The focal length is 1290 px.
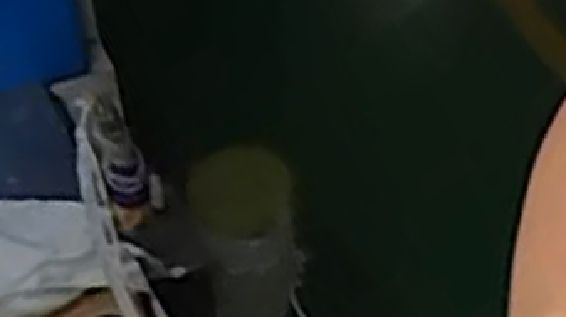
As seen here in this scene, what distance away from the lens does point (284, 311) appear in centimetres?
95.1

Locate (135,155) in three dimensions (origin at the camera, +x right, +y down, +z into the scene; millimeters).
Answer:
(-89, -2, 795)

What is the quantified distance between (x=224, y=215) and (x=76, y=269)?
0.132 metres

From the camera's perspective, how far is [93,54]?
963 millimetres

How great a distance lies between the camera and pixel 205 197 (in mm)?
867

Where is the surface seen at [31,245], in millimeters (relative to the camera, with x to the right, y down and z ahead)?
(-150, 52, 783)

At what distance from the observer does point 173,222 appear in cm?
86.0

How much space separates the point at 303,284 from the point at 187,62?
0.182 meters

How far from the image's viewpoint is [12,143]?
2.871ft

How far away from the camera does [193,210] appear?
86.5cm

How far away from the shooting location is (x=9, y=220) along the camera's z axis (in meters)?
0.807

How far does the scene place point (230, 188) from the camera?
87.1 cm

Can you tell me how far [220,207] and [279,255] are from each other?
66 mm

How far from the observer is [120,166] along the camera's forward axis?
31.26 inches

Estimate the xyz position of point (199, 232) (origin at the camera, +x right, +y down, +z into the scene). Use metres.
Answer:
(-0.055, 0.049, 0.852)
